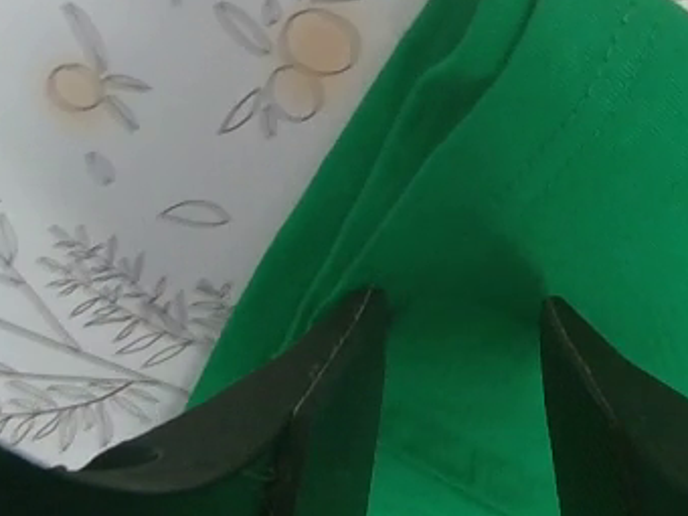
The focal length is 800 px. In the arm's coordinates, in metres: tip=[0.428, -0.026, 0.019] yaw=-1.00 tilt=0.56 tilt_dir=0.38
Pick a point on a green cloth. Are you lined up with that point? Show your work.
Green cloth: at (557, 136)
Spot straight below the gripper: (453, 298)
Gap right in the picture: about 0.019 m
Gap up in the picture: about 0.033 m
Picture right, in the arm's axes = (cos(yaw), sin(yaw)) = (cos(-1.00), sin(-1.00)) = (0.540, -0.841)
Picture up, in the arm's axes = (-sin(yaw), cos(yaw)) = (0.841, 0.540)
Move = gap right * picture right + gap up * picture up = 0.019 * (0.540, -0.841) + 0.033 * (0.841, 0.540) = (0.038, 0.002) m
New position = tip + move = (0.428, -0.026) + (0.038, 0.002) = (0.466, -0.024) m
Length of the move = sqrt(0.038^2 + 0.002^2) = 0.038 m
Lined up (within 0.02 m)? 0.038 >= 0.02, so no
